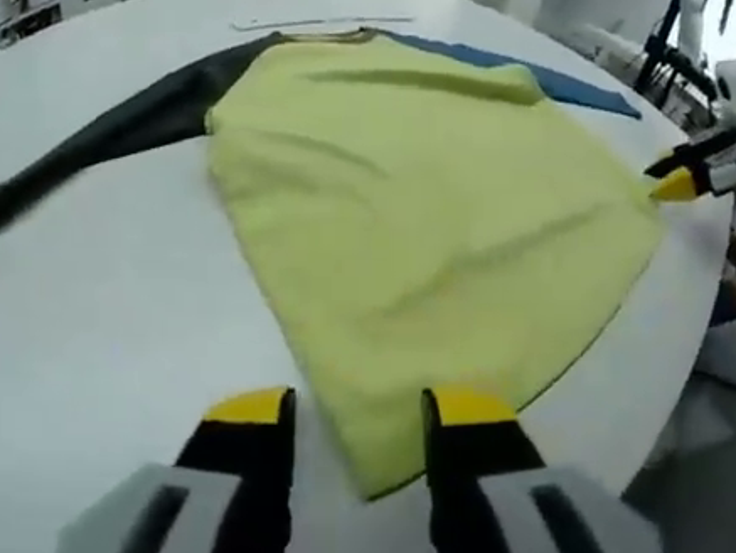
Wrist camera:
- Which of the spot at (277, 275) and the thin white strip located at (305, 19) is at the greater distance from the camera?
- the thin white strip located at (305, 19)
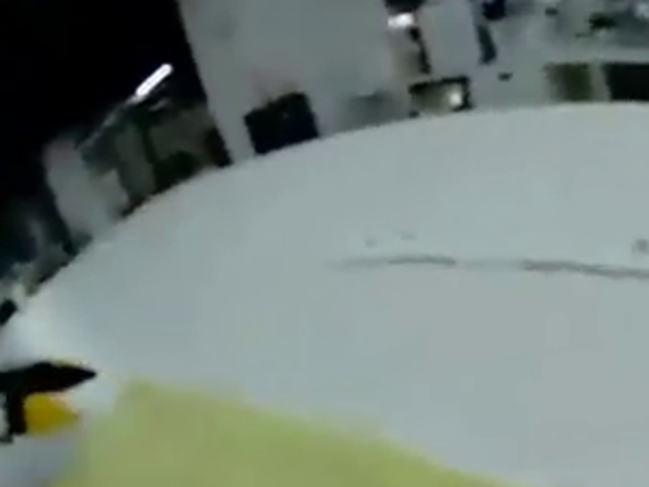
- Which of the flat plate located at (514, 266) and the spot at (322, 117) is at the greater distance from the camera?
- the spot at (322, 117)
